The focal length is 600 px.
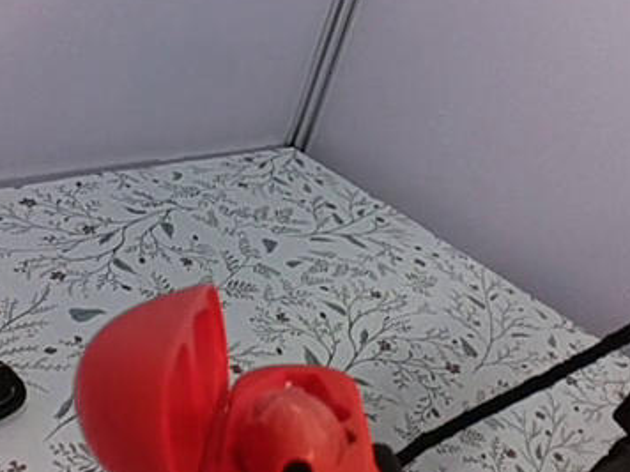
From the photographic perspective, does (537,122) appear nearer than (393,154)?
Yes

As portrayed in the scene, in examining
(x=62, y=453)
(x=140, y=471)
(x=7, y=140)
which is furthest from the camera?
(x=7, y=140)

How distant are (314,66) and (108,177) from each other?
42.8 cm

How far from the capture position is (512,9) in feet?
2.566

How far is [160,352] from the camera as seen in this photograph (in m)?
0.068

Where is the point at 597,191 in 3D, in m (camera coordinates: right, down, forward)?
(0.387, -0.053, 0.766)

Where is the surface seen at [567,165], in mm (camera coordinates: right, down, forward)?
(350, -92, 784)

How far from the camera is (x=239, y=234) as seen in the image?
68.6 centimetres

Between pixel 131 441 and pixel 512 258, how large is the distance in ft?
2.812

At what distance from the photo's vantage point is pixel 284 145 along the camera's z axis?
3.350ft

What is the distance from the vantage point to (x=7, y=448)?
34.4 centimetres

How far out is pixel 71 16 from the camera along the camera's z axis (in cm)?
57.9

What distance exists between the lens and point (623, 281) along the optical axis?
0.767m

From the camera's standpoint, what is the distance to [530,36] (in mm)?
775

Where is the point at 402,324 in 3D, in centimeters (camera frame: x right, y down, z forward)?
(9.3, 9.5, 63.7)

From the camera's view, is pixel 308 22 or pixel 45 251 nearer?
pixel 45 251

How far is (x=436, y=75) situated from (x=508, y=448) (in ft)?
1.864

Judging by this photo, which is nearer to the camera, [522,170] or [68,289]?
[68,289]

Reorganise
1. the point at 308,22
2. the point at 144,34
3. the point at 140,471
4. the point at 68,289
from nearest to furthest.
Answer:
the point at 140,471
the point at 68,289
the point at 144,34
the point at 308,22

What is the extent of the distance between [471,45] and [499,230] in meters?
0.276

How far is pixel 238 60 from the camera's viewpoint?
0.822 meters

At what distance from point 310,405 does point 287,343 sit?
486 millimetres

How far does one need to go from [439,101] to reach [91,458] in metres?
0.709
